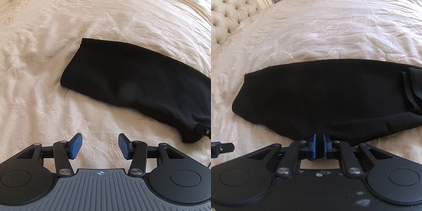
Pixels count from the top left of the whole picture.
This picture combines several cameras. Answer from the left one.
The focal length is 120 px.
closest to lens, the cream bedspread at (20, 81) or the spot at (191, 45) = cream bedspread at (20, 81)
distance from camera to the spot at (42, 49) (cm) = 27.3
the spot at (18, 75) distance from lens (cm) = 24.3
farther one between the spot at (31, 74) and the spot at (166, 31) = spot at (166, 31)
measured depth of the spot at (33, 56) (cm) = 26.5
